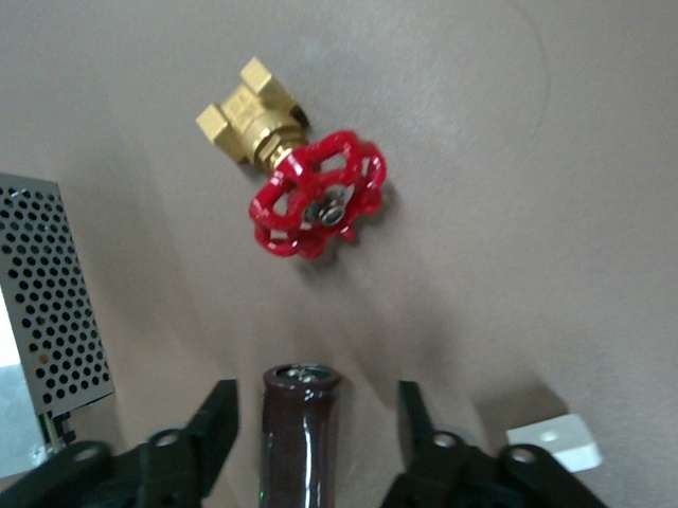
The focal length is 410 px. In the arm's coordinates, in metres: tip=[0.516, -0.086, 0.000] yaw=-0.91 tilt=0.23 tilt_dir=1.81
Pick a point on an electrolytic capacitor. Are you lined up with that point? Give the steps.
Electrolytic capacitor: at (301, 434)
Going straight down, the gripper lands at: (316, 413)
Error right in the image ≈ 0.000 m
Error up in the image ≈ 0.000 m
Image right, in the arm's axes = (cos(yaw), sin(yaw)) = (cos(-0.91), sin(-0.91)) = (0.614, -0.790)
Image up, in the arm's axes = (-sin(yaw), cos(yaw)) = (0.790, 0.614)
Move = error right × image right + error up × image up = 0.000 × (0.614, -0.790) + 0.000 × (0.790, 0.614) = (0.000, 0.000) m
Target = tip + move = (0.516, -0.086) + (0.000, 0.000) = (0.516, -0.086) m
Distance to move = √(0.000² + 0.000²) = 0.000 m
Lined up (within 0.02 m)? 0.000 < 0.02, so yes
